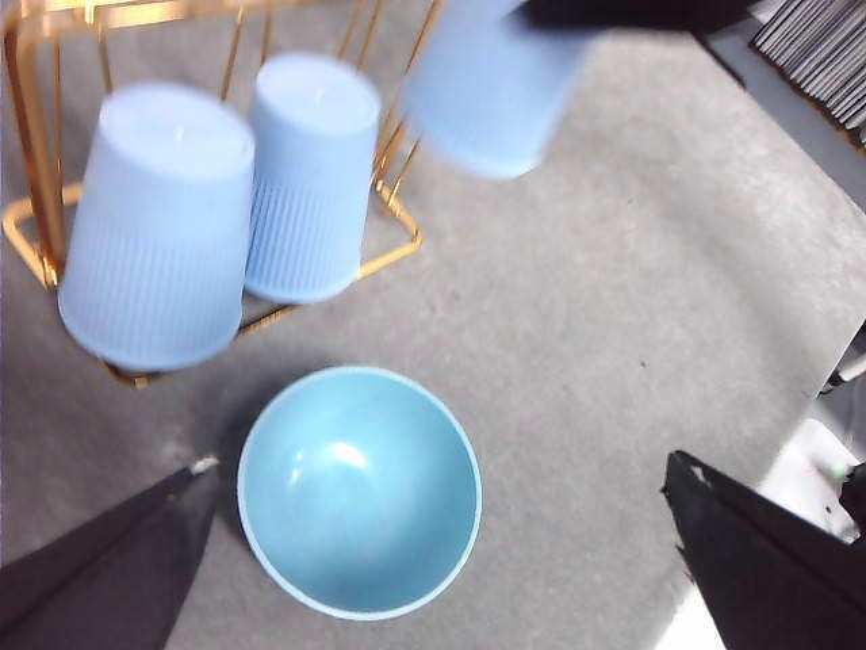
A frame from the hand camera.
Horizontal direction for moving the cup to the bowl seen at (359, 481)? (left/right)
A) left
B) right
B
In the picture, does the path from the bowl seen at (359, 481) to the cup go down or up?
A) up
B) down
A
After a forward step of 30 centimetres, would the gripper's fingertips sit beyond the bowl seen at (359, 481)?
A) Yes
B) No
A
